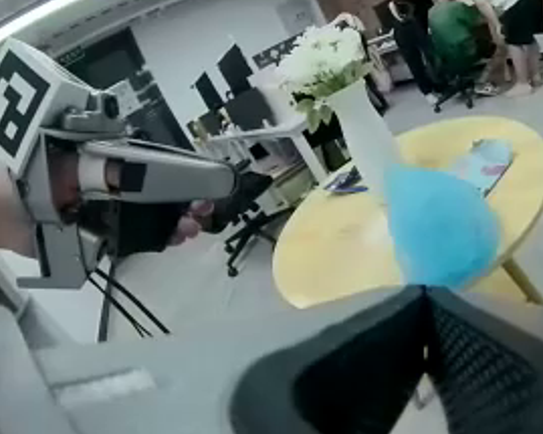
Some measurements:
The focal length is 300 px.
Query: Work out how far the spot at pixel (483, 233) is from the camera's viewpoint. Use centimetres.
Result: Measured from the camera, the spot at pixel (483, 233) is 28.7 centimetres away.
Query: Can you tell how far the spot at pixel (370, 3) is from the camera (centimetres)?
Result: The distance between the lens and the spot at pixel (370, 3) is 373.2 centimetres.
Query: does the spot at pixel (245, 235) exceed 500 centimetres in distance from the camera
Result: No
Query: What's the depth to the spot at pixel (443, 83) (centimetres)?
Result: The depth of the spot at pixel (443, 83) is 257.5 centimetres.
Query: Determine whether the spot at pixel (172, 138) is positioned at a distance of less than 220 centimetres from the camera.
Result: No
